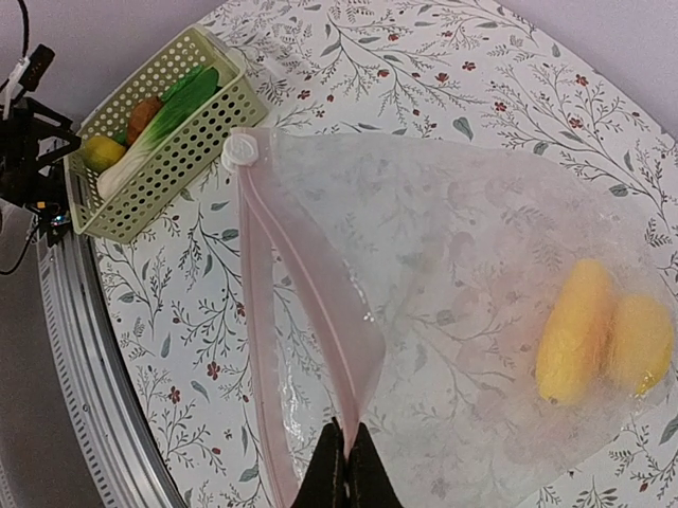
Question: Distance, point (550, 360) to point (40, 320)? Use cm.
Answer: Approximately 69.8 centimeters.

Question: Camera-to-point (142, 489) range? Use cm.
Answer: Somewhere near 32.5 centimeters.

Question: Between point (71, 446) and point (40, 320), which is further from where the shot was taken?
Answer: My answer is point (40, 320).

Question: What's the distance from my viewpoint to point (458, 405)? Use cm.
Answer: Around 28.0 centimeters.

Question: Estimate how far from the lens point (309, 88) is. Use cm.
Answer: Roughly 43.6 centimeters from the viewpoint.

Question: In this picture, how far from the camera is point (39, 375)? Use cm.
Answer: I'd estimate 42.2 centimeters.

